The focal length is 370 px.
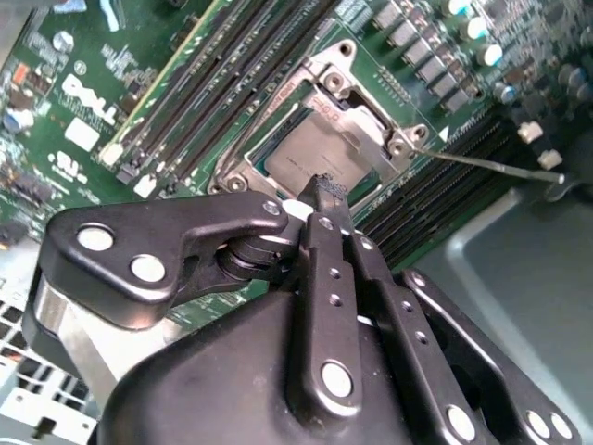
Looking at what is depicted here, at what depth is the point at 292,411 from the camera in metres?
0.061

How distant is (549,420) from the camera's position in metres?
0.084

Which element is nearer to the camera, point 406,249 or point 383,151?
point 383,151

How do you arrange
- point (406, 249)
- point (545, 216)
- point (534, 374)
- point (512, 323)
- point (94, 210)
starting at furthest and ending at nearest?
point (406, 249) → point (545, 216) → point (512, 323) → point (534, 374) → point (94, 210)

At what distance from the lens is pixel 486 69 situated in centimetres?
17.2

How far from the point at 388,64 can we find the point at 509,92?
0.058 m

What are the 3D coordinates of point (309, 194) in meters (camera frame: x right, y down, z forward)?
(0.006, -0.011, 0.154)

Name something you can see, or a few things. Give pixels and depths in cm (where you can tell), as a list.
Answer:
- thin metal lever (482, 164)
- silver cpu cover (359, 119): 16.5 cm

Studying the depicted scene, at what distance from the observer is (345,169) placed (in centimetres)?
18.5

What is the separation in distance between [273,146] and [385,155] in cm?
5.7

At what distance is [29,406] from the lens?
162mm

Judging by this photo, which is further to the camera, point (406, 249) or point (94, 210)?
point (406, 249)

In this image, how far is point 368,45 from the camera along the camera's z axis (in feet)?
0.542

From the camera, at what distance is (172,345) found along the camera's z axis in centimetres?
6.4

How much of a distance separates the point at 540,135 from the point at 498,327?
91 millimetres

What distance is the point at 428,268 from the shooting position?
0.216 meters

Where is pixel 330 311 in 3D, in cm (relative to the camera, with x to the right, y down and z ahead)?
(0.7, 2.0, 7.8)

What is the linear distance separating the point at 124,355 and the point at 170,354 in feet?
0.036
